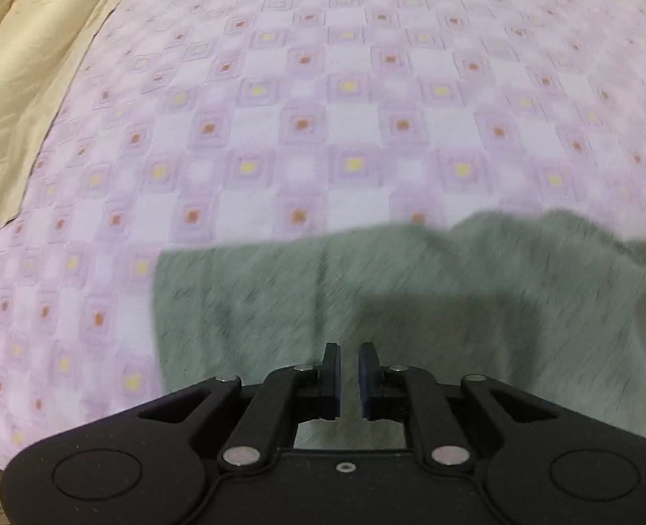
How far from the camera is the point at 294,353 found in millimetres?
201

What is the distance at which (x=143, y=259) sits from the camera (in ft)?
0.827

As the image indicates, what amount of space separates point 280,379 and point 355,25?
15.42 inches

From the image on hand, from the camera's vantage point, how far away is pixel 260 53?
1.084 feet

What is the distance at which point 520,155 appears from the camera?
0.251m

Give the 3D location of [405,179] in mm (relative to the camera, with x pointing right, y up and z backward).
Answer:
(59, 60, -246)

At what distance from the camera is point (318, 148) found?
10.35 inches

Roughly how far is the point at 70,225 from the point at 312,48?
0.300 meters

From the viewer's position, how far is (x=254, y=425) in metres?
0.071

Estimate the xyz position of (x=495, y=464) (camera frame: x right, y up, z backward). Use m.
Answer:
(0.031, -0.037, -0.052)

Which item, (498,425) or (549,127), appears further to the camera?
(549,127)

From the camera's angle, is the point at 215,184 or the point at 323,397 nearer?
the point at 323,397

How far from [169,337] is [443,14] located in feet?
1.478

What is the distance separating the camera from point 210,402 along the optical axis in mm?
81

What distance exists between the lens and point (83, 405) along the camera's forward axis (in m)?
0.220

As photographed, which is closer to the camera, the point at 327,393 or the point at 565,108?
the point at 327,393

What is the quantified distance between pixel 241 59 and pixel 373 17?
16.3 centimetres

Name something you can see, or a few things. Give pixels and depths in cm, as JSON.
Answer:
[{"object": "pink checked sheet", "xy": [344, 116], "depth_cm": 27.0}]
